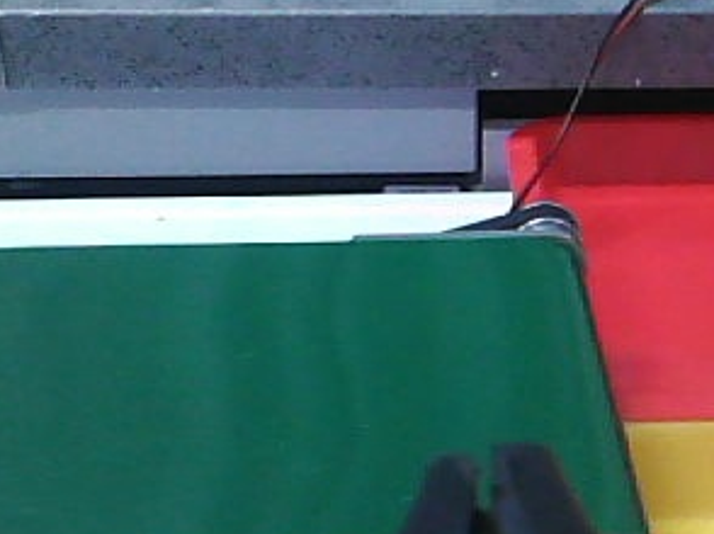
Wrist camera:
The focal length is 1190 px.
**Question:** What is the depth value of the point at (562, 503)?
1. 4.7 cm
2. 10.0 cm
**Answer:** 2

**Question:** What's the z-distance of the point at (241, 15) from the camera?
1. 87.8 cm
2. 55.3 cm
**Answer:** 2

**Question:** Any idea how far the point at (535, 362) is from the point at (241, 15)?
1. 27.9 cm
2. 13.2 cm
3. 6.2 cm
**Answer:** 1

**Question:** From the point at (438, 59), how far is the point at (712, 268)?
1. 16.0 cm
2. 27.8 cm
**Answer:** 1

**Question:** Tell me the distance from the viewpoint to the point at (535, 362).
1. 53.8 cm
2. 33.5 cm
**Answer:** 2

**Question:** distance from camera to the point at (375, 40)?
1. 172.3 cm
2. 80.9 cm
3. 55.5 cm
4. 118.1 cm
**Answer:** 3

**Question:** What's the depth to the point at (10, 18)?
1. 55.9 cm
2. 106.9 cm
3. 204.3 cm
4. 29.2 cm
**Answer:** 1

